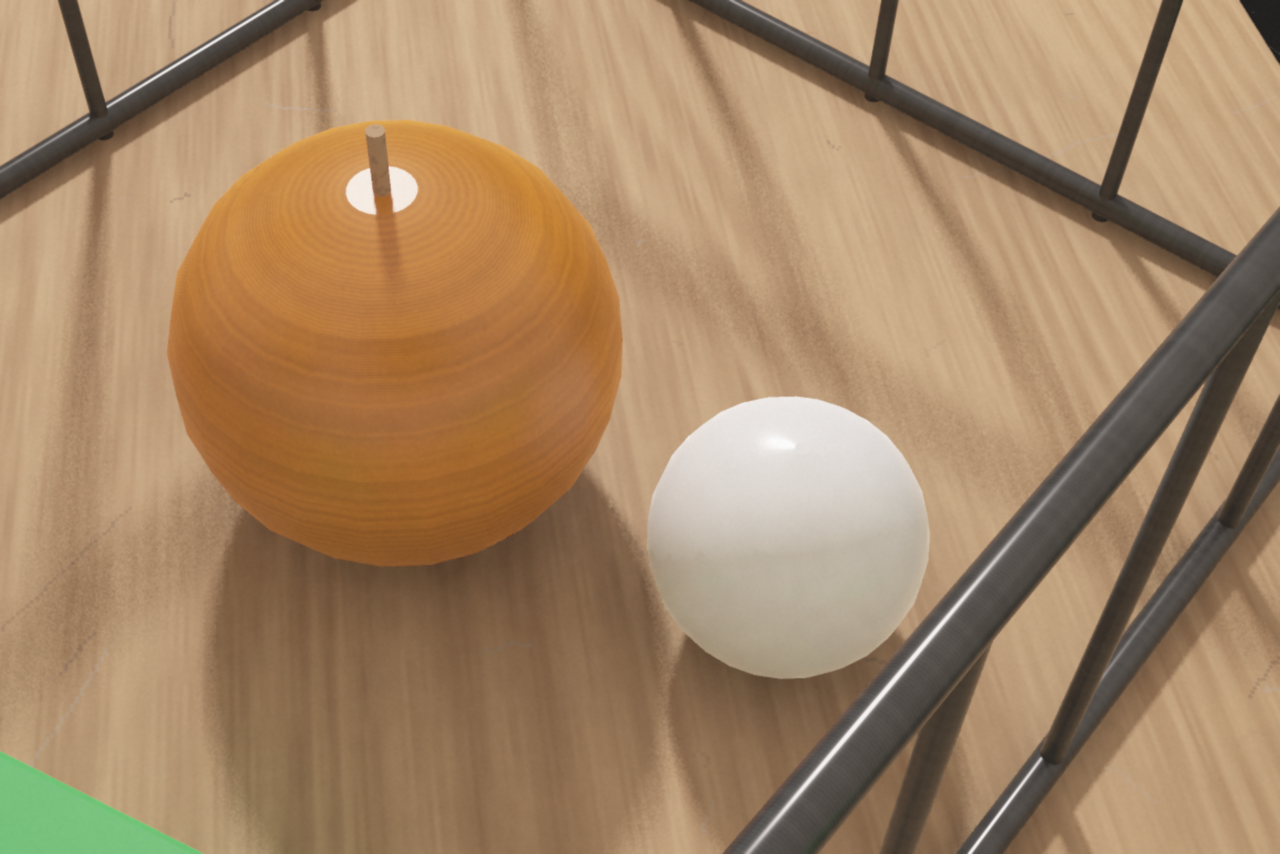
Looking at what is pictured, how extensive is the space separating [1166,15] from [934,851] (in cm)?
14.1

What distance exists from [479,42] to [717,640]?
160mm

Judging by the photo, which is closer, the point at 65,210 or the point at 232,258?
the point at 232,258

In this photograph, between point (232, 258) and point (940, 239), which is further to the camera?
point (940, 239)

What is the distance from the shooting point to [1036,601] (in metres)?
0.26

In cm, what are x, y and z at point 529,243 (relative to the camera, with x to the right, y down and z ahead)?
(-1.5, -2.5, 22.3)

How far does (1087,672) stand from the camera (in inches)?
8.37

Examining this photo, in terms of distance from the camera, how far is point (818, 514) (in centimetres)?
21.7

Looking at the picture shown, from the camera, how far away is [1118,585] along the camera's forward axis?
0.20 metres

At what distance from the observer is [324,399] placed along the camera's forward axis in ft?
0.70

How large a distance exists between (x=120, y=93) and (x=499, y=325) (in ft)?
0.45

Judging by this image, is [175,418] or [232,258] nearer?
[232,258]

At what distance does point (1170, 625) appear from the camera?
0.25 m

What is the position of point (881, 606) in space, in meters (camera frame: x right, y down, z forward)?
(0.032, 0.024, 0.222)

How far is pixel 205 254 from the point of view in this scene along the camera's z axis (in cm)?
22.5

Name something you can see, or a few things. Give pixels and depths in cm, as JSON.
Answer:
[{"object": "ball", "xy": [788, 537], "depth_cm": 21.7}]

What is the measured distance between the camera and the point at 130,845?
185 mm

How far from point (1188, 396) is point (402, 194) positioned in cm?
11.5
